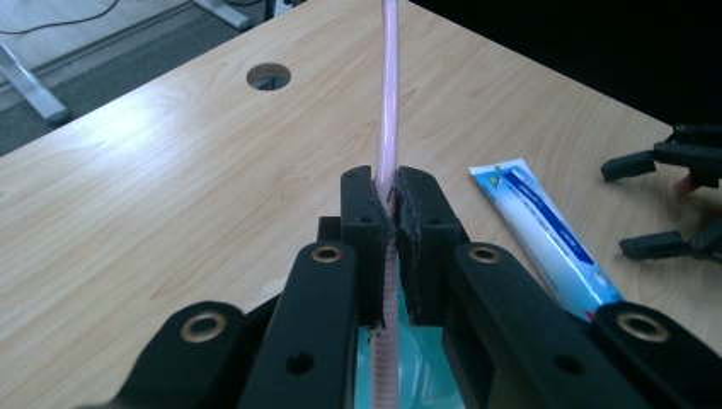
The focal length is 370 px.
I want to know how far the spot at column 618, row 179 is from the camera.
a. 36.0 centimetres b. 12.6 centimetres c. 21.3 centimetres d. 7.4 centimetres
a
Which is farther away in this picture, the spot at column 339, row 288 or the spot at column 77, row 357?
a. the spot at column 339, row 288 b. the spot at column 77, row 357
b
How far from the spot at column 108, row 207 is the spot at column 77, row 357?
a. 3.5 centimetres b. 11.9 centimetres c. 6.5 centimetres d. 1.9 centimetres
b
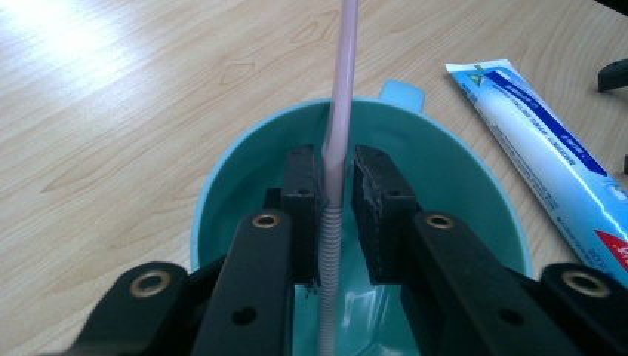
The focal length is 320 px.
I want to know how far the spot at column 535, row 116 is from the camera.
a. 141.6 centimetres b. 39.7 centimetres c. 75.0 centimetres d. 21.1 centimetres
d
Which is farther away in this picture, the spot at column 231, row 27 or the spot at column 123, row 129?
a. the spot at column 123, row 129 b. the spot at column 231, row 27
b
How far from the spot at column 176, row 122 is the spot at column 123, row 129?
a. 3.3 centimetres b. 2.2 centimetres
a
